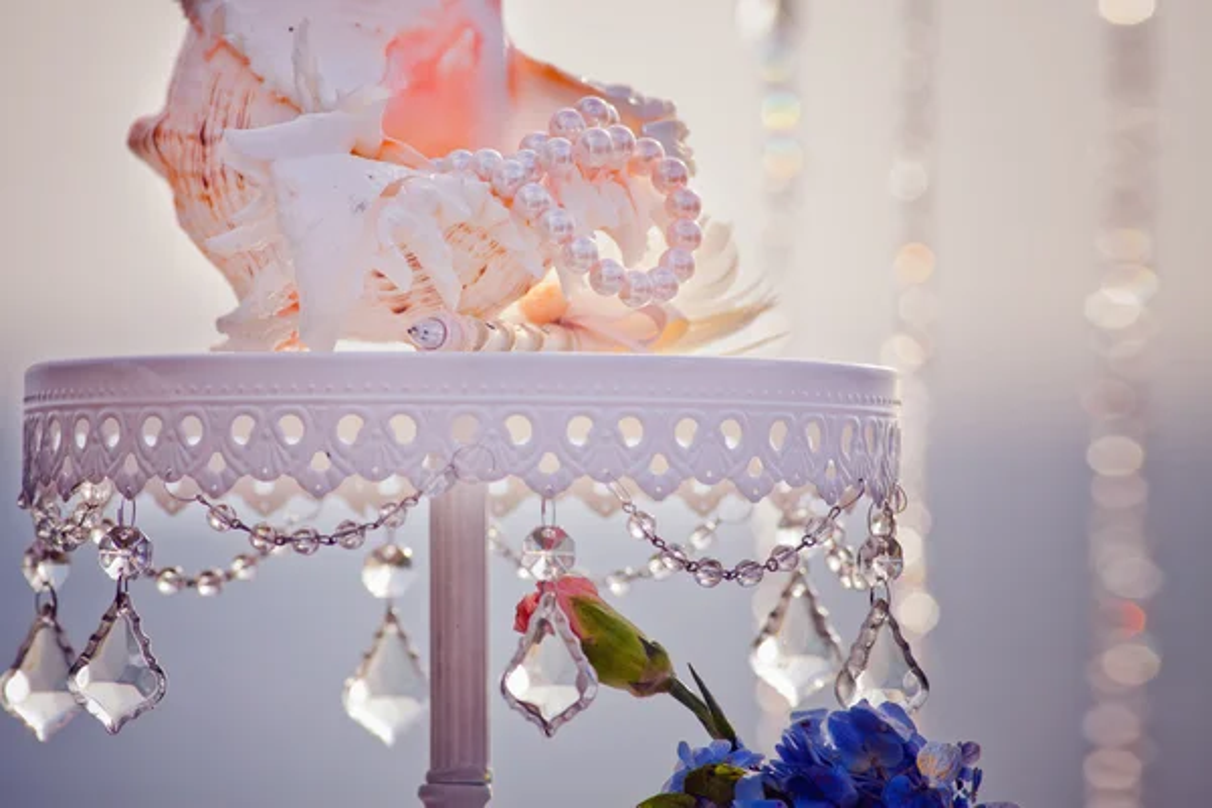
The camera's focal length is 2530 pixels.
[request] The cake stand top @ (459, 421) from the spot at (887, 657), distance? I need it in cm. Digits only.
[reply] 15.0
[request] At what distance from the camera does the crystal pendant @ (550, 671) appear? I need it in cm. Digits only.
[reply] 70.3
[request] So how far away from us is the blue flower @ (705, 760) in this picture? I need it in cm. Digits only.
[reply] 68.0
[request] Could you estimate how far the green leaf @ (716, 712) is from the camera? I need it in cm. Digits only.
[reply] 71.9
